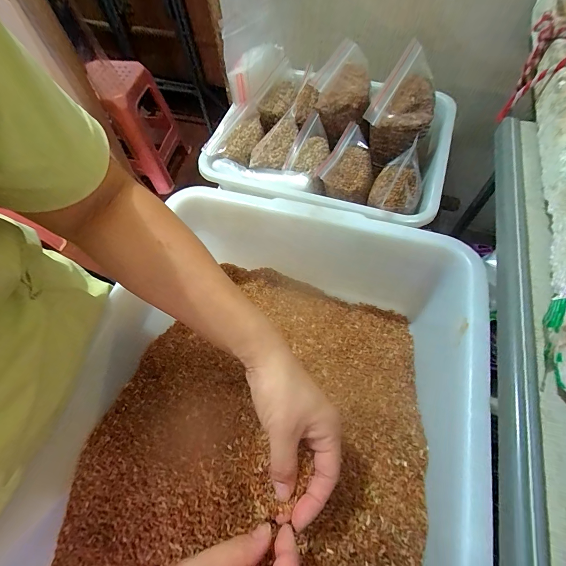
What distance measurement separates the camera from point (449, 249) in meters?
0.379

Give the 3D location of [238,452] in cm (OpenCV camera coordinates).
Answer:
(-3.9, 14.8, 27.1)

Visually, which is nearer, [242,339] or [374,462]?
[242,339]

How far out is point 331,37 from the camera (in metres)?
0.610

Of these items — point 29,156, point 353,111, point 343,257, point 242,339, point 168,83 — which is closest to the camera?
point 29,156

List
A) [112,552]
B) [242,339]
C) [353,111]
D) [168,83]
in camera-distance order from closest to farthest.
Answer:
[242,339], [112,552], [353,111], [168,83]

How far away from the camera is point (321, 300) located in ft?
1.685

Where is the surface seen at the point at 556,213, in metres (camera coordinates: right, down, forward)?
(0.219, -0.055, 0.248)

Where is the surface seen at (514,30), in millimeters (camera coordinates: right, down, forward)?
(413, -449, 553)

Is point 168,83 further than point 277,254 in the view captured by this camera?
Yes

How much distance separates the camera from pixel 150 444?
328mm

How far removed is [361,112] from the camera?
513 mm

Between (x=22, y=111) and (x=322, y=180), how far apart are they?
38.2 cm

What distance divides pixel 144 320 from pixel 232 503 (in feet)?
0.840

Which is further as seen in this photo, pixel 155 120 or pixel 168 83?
pixel 168 83

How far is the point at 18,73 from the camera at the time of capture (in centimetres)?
17.8

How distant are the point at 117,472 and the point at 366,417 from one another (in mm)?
277

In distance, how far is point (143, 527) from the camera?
0.288 meters

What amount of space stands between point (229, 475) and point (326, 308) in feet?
0.940

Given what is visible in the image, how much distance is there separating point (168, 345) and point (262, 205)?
0.233 m

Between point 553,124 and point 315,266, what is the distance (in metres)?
0.314

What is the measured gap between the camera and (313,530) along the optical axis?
25.6 centimetres

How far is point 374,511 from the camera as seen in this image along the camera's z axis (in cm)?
29.0
